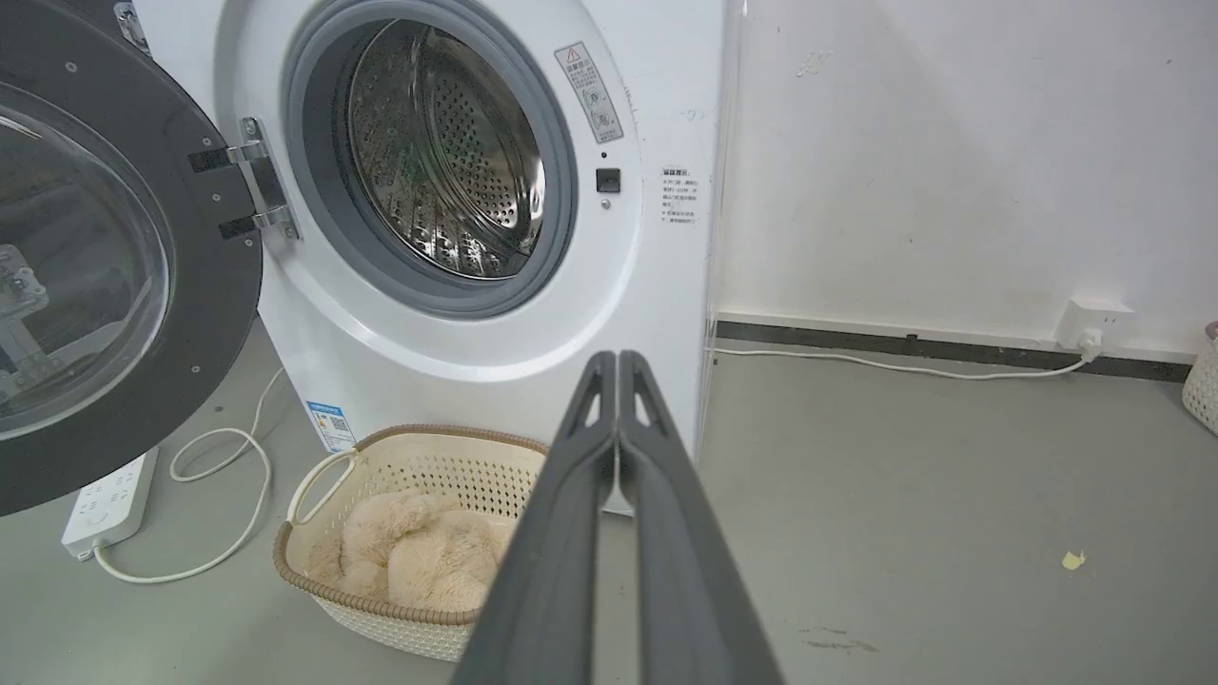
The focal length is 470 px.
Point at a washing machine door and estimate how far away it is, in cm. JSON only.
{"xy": [96, 276], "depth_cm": 42.5}
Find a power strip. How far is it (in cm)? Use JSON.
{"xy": [104, 499], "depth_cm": 70.7}
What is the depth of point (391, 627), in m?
0.489
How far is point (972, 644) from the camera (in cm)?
52.5
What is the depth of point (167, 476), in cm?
78.5
